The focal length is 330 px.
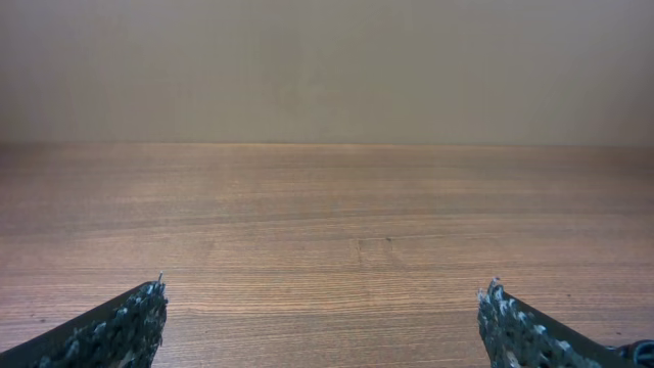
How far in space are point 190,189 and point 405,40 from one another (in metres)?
0.412

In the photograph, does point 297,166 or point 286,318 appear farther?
point 297,166

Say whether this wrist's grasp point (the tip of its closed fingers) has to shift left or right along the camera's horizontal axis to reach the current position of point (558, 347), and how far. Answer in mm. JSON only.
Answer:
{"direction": "right", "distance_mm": 47}

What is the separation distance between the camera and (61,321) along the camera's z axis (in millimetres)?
275

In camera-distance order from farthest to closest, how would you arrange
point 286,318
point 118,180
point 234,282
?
1. point 118,180
2. point 234,282
3. point 286,318

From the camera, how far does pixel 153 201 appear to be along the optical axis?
0.432m

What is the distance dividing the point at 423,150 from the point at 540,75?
9.64 inches

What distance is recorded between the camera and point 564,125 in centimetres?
64.0

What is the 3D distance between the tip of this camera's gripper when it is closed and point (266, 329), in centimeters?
20.9

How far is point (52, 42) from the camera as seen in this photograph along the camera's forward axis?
511 millimetres

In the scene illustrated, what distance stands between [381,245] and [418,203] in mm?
111

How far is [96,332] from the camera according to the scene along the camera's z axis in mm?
67

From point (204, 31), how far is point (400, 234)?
1.410 ft

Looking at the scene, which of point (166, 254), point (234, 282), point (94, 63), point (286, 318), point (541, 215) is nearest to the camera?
point (286, 318)

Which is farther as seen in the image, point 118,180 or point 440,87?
point 440,87

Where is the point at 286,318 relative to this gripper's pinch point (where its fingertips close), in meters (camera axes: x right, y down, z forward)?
(-0.035, 0.083, 0.194)

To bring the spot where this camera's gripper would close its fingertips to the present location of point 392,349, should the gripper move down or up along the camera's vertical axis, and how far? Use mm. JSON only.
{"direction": "down", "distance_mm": 99}

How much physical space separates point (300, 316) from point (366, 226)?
0.497 feet

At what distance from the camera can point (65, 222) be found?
0.389 m

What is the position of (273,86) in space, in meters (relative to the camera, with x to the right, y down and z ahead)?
(-0.093, -0.170, 0.570)

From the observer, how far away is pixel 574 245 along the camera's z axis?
392 mm

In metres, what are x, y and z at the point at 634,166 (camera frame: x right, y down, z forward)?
(0.555, -0.035, 0.594)

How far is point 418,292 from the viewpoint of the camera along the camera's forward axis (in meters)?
0.319

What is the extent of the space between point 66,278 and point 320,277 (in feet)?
0.802

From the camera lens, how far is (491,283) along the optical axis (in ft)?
1.096

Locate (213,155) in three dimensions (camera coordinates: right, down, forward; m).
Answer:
(-0.192, -0.049, 0.556)

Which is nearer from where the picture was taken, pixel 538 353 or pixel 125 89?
pixel 538 353
